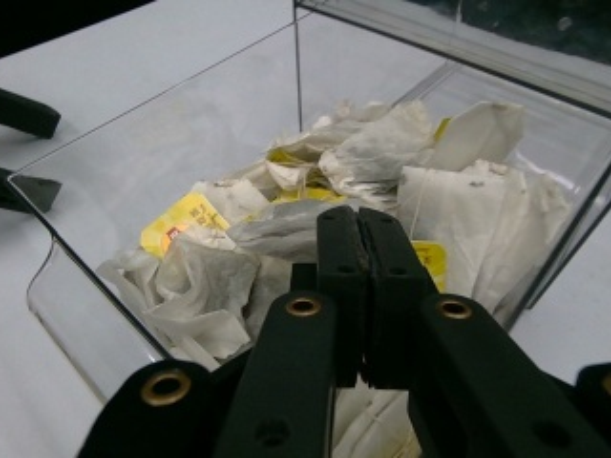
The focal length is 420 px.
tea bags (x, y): (461, 195)
